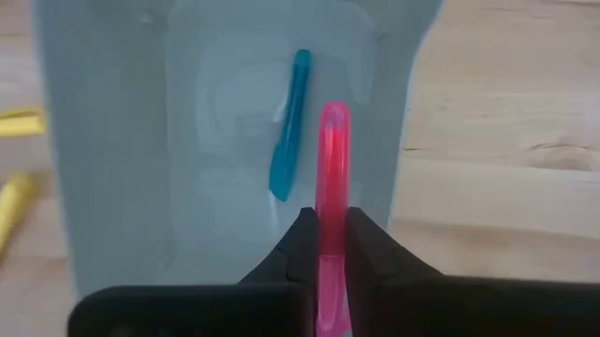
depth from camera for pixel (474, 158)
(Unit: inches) 7.5
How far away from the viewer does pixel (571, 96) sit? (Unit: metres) 0.177
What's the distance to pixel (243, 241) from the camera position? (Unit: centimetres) 21.2
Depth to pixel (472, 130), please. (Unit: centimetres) 18.5
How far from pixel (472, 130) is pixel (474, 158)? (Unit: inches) 0.7
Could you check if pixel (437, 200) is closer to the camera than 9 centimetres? no
